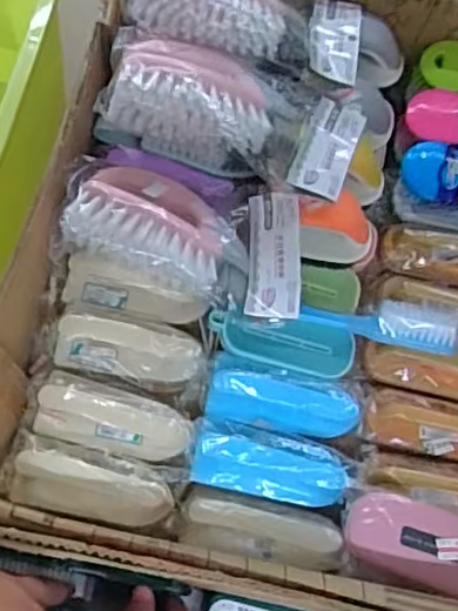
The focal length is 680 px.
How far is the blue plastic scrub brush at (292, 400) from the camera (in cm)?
59.3
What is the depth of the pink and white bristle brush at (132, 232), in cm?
59.4
